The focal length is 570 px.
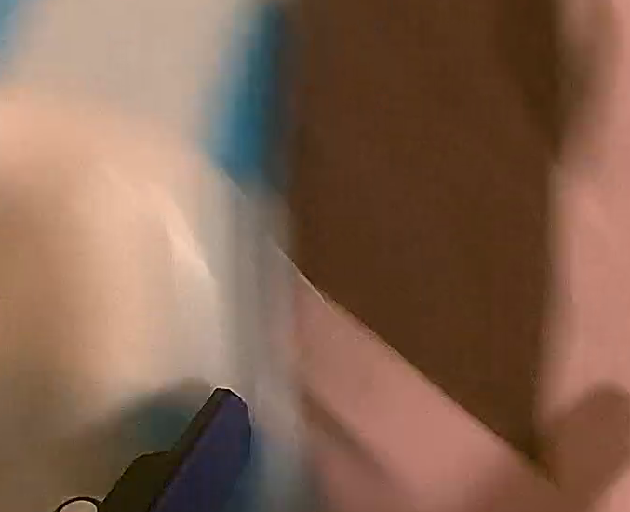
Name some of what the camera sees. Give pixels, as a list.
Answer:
- dark brown side panel (436, 24)

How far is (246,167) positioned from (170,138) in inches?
0.66

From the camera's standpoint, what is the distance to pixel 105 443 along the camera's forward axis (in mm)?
100

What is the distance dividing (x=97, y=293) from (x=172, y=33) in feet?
0.181

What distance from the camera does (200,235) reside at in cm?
11.2

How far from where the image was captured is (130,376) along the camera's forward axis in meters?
0.104

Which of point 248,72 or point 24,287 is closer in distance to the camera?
point 24,287

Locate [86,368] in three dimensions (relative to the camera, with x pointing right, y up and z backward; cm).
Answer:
(-4.4, -2.0, -10.1)

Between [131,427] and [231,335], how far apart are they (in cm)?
2.7

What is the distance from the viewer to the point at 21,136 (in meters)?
0.099

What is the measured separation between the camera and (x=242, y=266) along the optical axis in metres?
0.115

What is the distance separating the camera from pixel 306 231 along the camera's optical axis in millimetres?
119

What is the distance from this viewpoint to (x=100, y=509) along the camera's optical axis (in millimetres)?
78

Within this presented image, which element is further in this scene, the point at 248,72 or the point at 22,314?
the point at 248,72

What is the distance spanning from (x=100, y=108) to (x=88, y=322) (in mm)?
41

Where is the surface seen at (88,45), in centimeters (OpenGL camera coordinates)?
(-4.9, 4.2, -10.7)

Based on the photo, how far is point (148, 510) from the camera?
0.077 m
